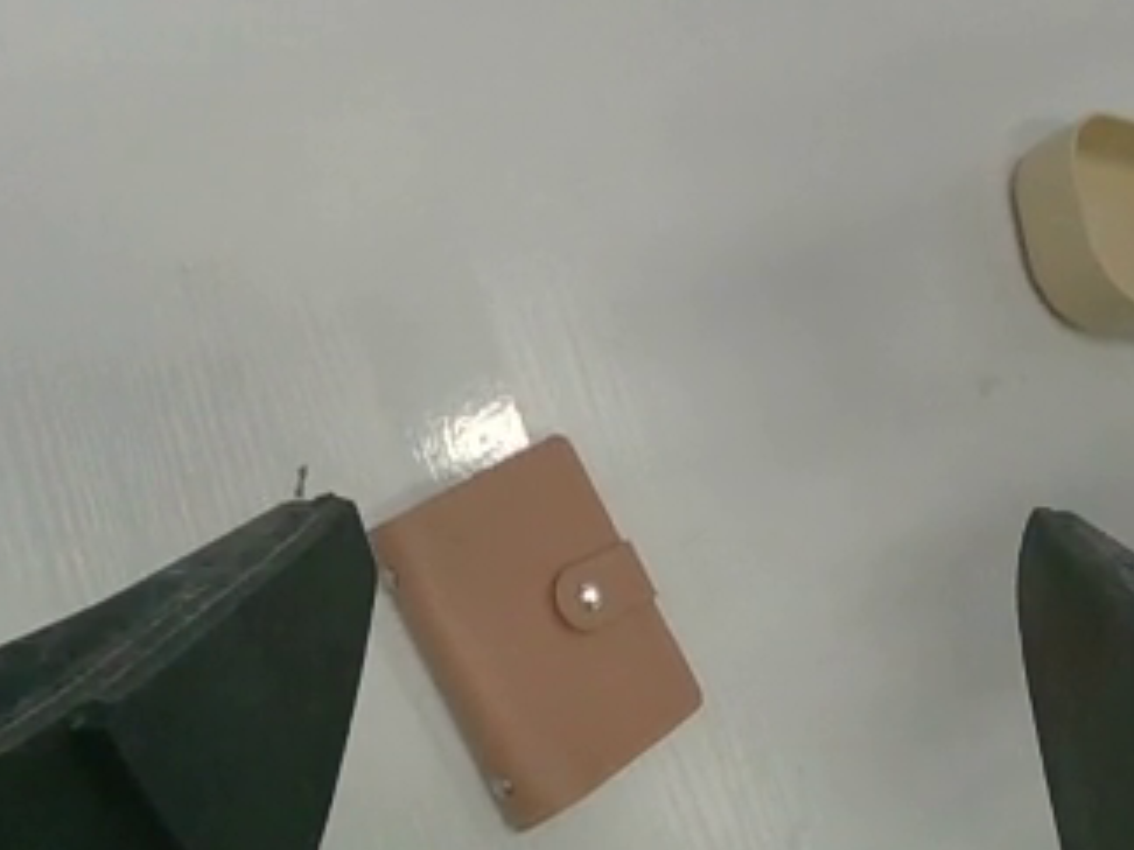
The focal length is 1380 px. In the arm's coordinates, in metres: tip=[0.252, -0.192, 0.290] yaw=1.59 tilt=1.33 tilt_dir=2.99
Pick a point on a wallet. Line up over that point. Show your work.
Wallet: pixel (530, 606)
Going straight down, the gripper lands at: (94, 751)
Error right in the picture ~ 0.117 m
Error up in the picture ~ 0.053 m
Picture right, in the arm's axes = (cos(yaw), sin(yaw)) = (cos(1.59), sin(1.59)) = (-0.019, 1.000)
Picture up, in the arm's axes = (-sin(yaw), cos(yaw)) = (-1.000, -0.019)
Move = error right * picture right + error up * picture up = 0.117 * (-0.019, 1.000) + 0.053 * (-1.000, -0.019) = (-0.055, 0.116) m
Goal = tip + move = (0.252, -0.192) + (-0.055, 0.116) = (0.197, -0.076) m
Length of the move = sqrt((-0.055)**2 + 0.116**2) = 0.128 m
Lined up before the move (within 0.02 m)? 0.128 >= 0.02, so no
